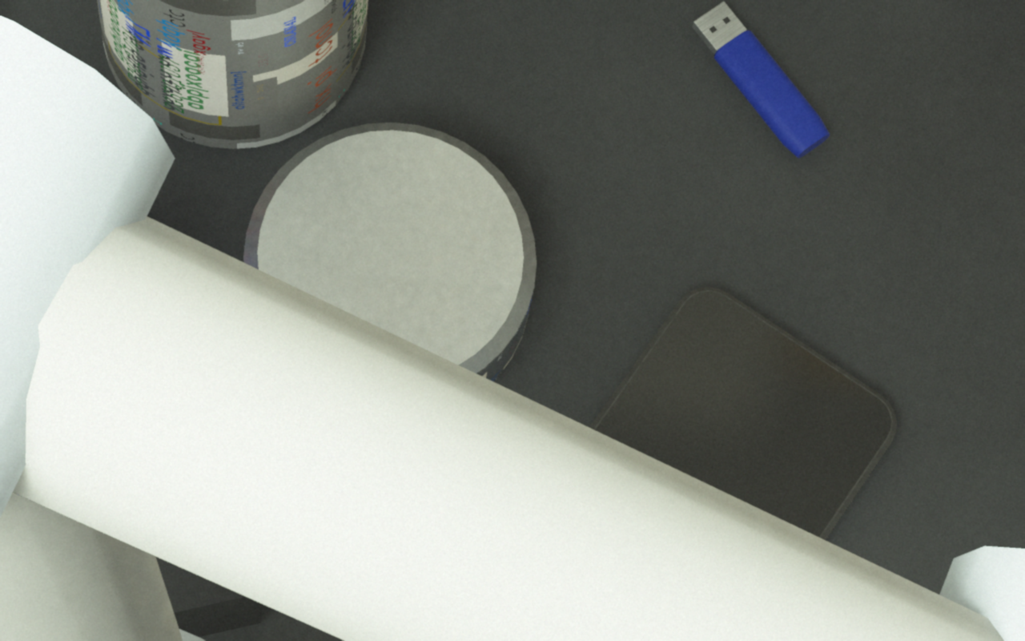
**Tell me: the plug at <761, 80> or point <323, 452>, which is nearer the camera?
Options: point <323, 452> | the plug at <761, 80>**
point <323, 452>

**Report the depth value at point <298, 518>.
Options: 0.445m | 0.226m**
0.445m

**What is the depth value of the can at <403, 239>?
Options: 0.973m | 1.931m | 7.607m | 3.833m**
0.973m

**If I drew a straight line from the plug at <761, 80> to point <218, 272>, how long would it be?
Options: 0.959m | 1.554m | 0.591m**
0.591m

